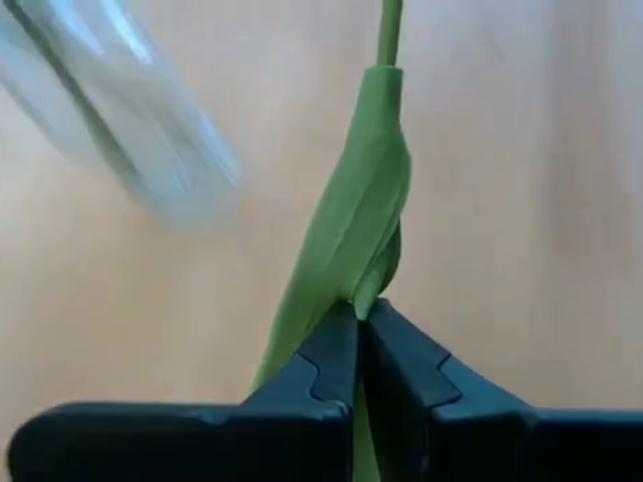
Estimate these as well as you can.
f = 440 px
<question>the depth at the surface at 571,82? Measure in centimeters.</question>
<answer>21.8 centimeters.</answer>
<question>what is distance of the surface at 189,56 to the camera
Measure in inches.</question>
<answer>10.7 inches.</answer>
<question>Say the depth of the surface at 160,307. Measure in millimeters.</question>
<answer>223 millimeters.</answer>
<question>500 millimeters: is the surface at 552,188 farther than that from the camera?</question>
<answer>No.</answer>
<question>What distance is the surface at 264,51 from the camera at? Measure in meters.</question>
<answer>0.263 meters.</answer>
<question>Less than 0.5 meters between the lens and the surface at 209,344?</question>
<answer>Yes.</answer>
